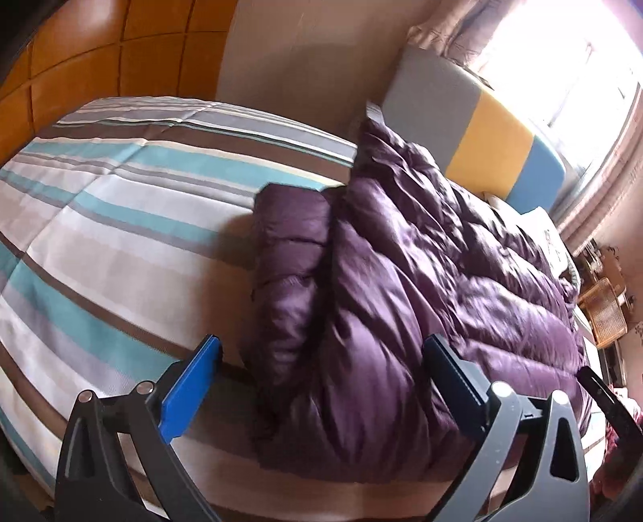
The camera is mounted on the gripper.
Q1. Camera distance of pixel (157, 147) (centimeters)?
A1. 23.0 cm

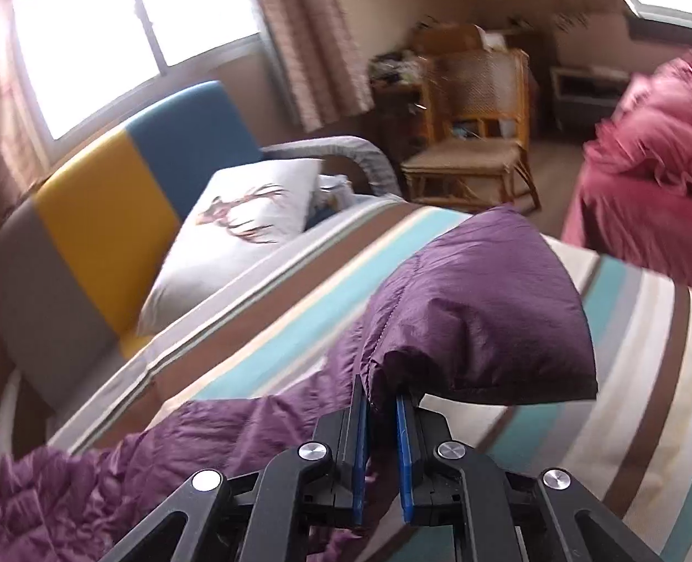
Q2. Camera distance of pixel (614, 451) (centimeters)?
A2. 12.0 cm

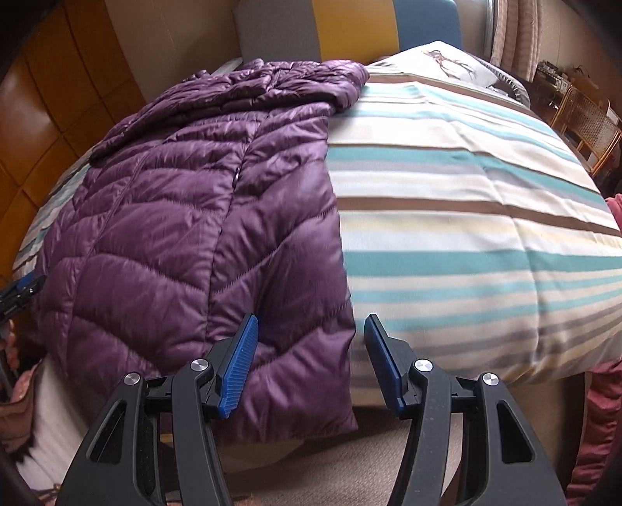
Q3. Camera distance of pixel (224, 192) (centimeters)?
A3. 17.3 cm

